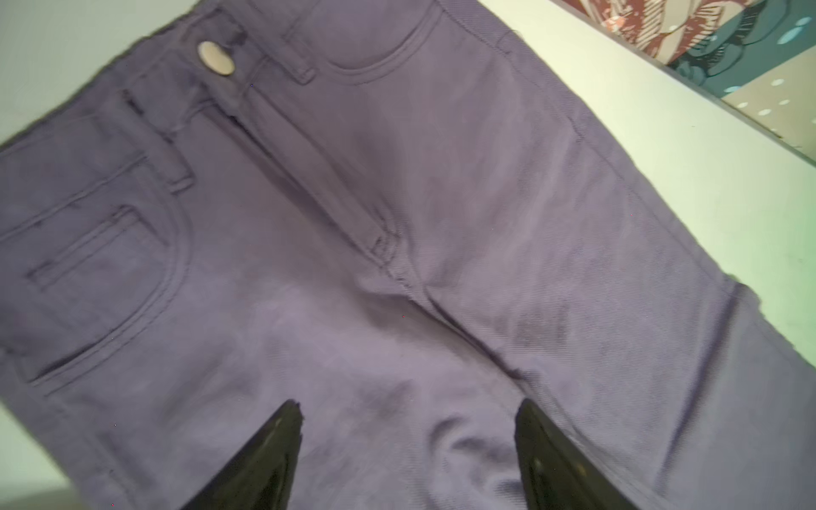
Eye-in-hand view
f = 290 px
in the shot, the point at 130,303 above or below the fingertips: above
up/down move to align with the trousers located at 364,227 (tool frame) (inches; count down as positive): -0.5
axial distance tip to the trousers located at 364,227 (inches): 4.7
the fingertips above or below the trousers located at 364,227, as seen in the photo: below
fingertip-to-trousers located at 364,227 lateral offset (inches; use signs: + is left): +1.1
